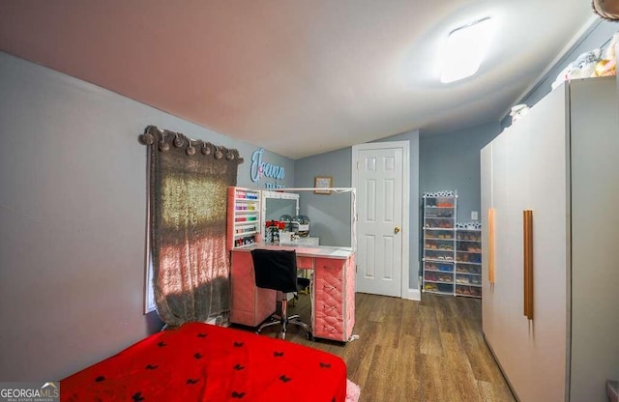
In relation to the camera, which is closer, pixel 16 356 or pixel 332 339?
pixel 16 356

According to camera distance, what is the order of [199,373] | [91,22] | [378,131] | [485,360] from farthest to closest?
[378,131] > [485,360] > [199,373] > [91,22]

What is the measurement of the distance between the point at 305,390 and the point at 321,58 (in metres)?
1.86

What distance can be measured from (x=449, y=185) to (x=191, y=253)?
3.99 meters

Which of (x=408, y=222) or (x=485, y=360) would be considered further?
(x=408, y=222)

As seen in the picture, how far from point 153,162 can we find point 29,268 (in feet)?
3.06

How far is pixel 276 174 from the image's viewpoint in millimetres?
3727

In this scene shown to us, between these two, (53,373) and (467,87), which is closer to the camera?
(53,373)

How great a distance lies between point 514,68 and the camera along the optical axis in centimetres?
224

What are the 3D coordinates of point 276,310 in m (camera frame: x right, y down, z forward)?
(-0.40, 1.33, 2.99)

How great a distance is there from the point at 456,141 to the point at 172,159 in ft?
13.8

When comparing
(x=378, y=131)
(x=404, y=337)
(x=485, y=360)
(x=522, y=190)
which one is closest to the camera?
(x=522, y=190)

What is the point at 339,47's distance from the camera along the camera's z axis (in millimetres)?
1504

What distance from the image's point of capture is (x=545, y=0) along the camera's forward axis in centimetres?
144

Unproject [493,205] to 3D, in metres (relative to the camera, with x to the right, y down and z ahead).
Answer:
(1.61, 0.04, 2.16)

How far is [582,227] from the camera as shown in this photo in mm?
1119

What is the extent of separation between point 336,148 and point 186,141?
2411 millimetres

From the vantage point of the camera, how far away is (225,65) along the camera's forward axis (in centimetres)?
153

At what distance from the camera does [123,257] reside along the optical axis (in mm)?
1750

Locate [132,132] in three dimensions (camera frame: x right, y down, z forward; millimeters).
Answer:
(-1290, -499, 1810)

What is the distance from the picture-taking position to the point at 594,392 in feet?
3.60

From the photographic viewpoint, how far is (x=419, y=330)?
2658mm

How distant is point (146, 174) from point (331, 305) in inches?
76.5
